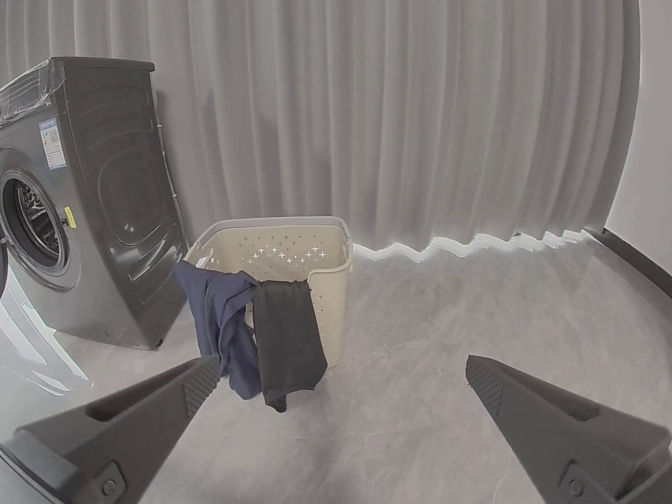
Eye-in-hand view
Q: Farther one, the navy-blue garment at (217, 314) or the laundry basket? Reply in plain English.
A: The laundry basket is deeper.
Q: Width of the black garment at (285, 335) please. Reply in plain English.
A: Just about 5.5 inches.
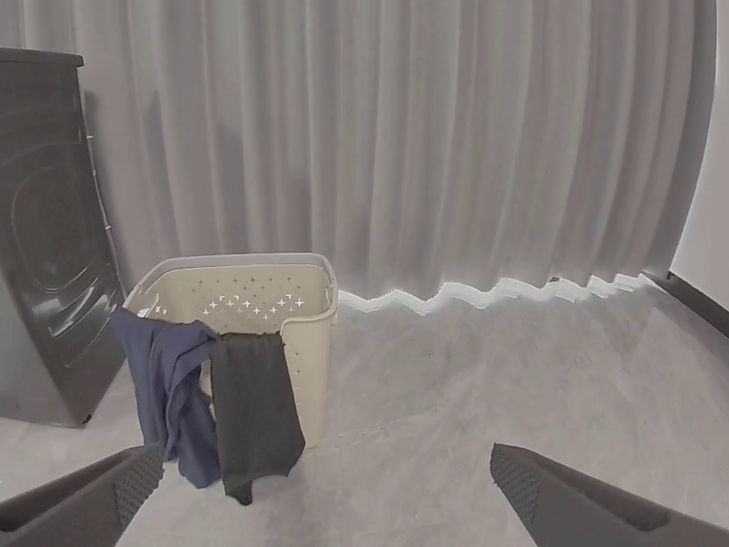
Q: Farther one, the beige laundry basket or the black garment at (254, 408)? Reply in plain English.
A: The beige laundry basket is deeper.
